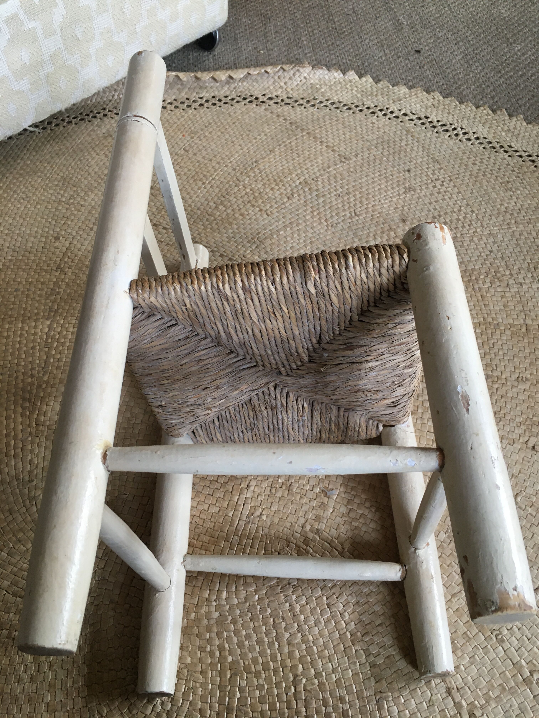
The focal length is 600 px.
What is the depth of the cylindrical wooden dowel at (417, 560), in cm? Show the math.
Opposite edges: (398, 424), (437, 677)
Physical size ≈ 26.5 cm
Apparent size = √((437 - 398)² + (677 - 424)²) = 256 px
Depth = focal length × physical size / apparent size = 600 × 26.5 / 256 = 62.1 cm
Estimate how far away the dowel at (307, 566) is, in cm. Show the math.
Opposite edges: (183, 563), (405, 570)
Physical size ≈ 22.4 cm
Apparent size = √((405 - 183)² + (570 - 563)²) = 222 px
Depth = focal length × physical size / apparent size = 600 × 22.4 / 222 = 60.5 cm
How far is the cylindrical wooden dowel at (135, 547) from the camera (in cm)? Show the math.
Opposite edges: (101, 520), (168, 587)
Physical size ≈ 7.9 cm
Apparent size = √((168 - 101)² + (587 - 520)²) = 95 px
Depth = focal length × physical size / apparent size = 600 × 7.9 / 95 = 49.9 cm
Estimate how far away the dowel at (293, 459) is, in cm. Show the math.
Opposite edges: (104, 459), (443, 459)
Physical size ≈ 21.9 cm
Apparent size = 443 - 104 = 339 px
Depth = focal length × physical size / apparent size = 600 × 21.9 / 339 = 38.8 cm
